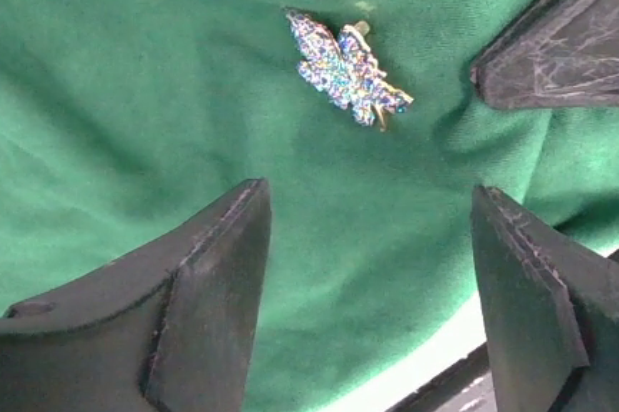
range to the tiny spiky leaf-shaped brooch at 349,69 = 0.163 metres
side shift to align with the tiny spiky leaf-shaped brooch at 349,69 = 0.004 metres to the left
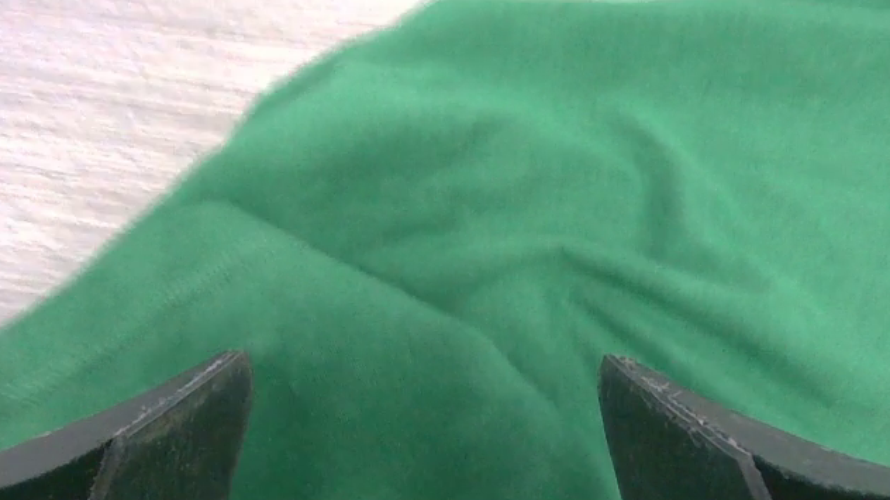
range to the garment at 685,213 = 0.198 metres
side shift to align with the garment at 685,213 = 0.085 metres to the right
